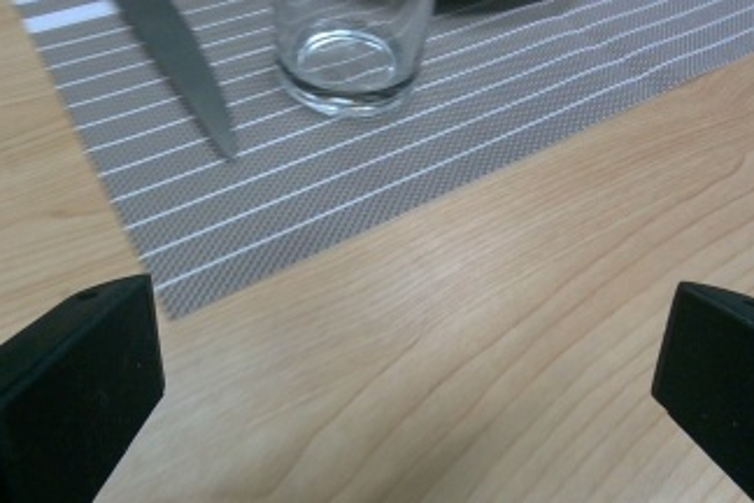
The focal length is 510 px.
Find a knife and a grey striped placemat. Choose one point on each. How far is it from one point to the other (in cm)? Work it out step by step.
Knife: pixel (159, 29), depth ≈ 20.9 cm
Grey striped placemat: pixel (534, 68), depth ≈ 22.1 cm
Gap in the image plane ≈ 16.0 cm
Depth gap = 22.1 − 20.9 = 1.2 cm
Straight-line distance = √(gap in the image plane² + depth gap²) = √(16.0² + 1.2²) = 16.0 cm
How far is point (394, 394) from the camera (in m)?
0.14
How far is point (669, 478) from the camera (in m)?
0.13
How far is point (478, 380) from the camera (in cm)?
14.5
